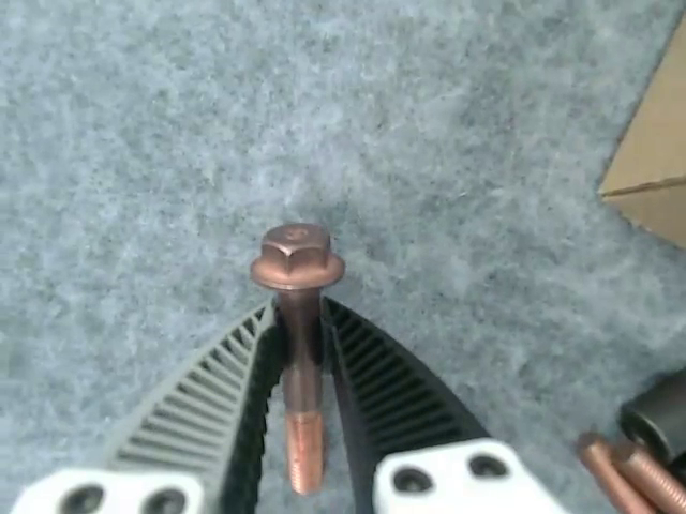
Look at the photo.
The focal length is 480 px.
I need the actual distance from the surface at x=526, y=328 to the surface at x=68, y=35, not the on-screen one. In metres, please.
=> 0.145 metres
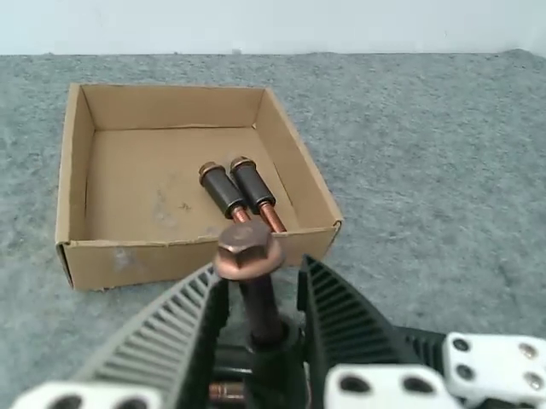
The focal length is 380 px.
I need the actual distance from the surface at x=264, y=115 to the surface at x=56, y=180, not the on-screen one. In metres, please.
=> 0.160 metres
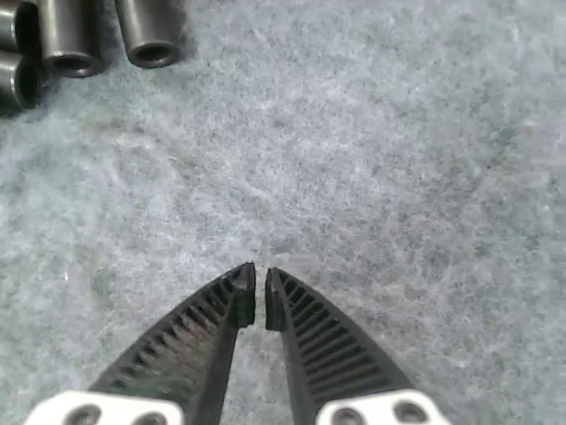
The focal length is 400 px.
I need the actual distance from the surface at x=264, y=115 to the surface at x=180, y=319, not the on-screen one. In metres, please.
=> 0.079 metres
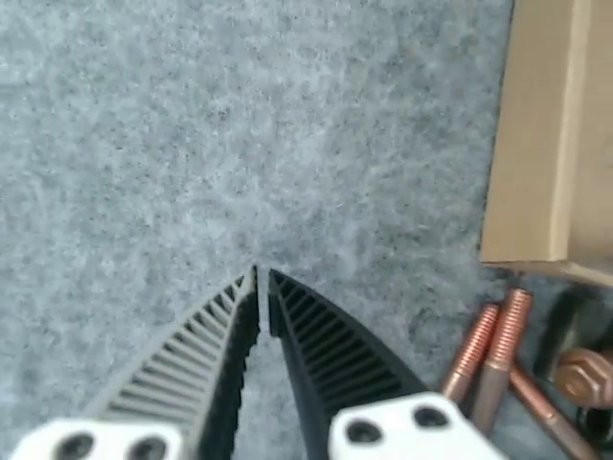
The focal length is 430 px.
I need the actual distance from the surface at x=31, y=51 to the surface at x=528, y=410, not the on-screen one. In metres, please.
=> 0.210 metres
